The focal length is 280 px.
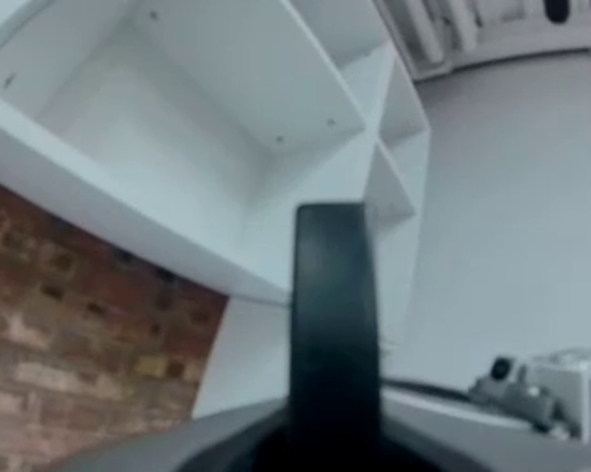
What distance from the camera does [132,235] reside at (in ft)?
0.914

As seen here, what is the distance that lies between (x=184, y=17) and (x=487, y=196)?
104.1cm

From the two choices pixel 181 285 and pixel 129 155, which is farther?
pixel 181 285

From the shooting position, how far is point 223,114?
20.61 inches

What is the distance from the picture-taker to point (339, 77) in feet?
1.297

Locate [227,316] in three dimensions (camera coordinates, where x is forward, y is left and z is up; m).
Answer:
(0.484, 0.123, -0.143)

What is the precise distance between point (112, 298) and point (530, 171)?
4.214 ft

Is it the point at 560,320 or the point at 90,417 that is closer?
the point at 90,417

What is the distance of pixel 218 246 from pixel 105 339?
0.344 metres

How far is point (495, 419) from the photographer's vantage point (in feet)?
0.356

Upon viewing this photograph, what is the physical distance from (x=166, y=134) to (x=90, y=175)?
12.40 inches

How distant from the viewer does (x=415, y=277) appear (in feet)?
3.048

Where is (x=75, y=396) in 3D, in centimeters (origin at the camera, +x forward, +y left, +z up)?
(35.6, 36.6, -25.3)

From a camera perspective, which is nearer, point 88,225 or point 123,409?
point 88,225

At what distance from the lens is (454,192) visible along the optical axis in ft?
3.237

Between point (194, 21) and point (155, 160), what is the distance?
22.2 cm

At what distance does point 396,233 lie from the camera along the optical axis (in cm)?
66.0

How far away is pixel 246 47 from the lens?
38.3cm

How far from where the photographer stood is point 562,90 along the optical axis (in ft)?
2.819

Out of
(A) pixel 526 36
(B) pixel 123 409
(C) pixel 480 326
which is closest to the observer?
(B) pixel 123 409

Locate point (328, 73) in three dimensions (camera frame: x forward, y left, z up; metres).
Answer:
(0.389, -0.045, 0.245)

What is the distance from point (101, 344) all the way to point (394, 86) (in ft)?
2.817

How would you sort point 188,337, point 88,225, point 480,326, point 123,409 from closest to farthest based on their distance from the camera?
point 88,225
point 123,409
point 188,337
point 480,326
